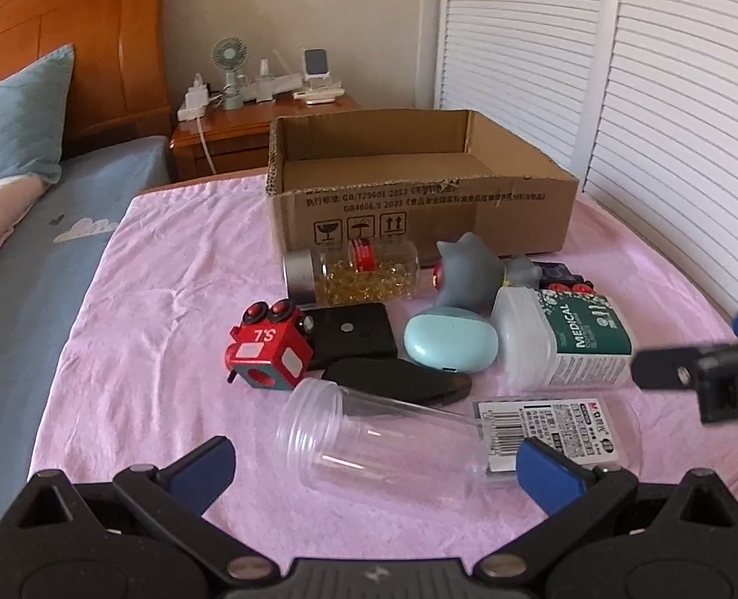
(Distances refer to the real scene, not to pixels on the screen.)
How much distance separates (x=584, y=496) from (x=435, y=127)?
0.516m

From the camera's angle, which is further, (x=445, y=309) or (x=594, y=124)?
(x=594, y=124)

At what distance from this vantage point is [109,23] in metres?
0.813

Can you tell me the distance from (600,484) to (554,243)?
318 mm

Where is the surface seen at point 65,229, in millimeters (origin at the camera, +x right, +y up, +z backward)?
(-526, 135, -611)

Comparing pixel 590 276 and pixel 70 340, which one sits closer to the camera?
pixel 70 340

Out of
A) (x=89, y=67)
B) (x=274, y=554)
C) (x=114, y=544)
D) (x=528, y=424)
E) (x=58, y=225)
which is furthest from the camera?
(x=89, y=67)

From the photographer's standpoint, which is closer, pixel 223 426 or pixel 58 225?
pixel 223 426

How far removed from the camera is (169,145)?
0.951 meters

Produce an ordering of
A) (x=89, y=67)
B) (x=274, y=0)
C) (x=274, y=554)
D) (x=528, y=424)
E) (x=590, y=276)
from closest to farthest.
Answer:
(x=274, y=554) → (x=528, y=424) → (x=590, y=276) → (x=89, y=67) → (x=274, y=0)

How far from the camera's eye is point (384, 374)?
24.8 cm

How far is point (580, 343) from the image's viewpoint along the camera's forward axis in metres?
0.225

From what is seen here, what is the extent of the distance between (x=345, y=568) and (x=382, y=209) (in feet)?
0.896

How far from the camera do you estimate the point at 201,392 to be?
0.818 ft

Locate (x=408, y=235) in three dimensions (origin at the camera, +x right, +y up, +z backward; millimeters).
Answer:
(30, 49, -326)

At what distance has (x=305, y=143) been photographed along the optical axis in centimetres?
49.7

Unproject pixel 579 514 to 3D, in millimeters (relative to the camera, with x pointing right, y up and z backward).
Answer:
(40, -40, -68)

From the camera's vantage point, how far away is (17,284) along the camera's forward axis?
0.486 m

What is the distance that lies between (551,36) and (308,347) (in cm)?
86.1

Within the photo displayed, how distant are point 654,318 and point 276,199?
313 millimetres

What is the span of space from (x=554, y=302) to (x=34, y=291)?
62.6cm

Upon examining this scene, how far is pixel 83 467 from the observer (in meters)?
0.201

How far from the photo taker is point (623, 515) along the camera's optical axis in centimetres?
7.4
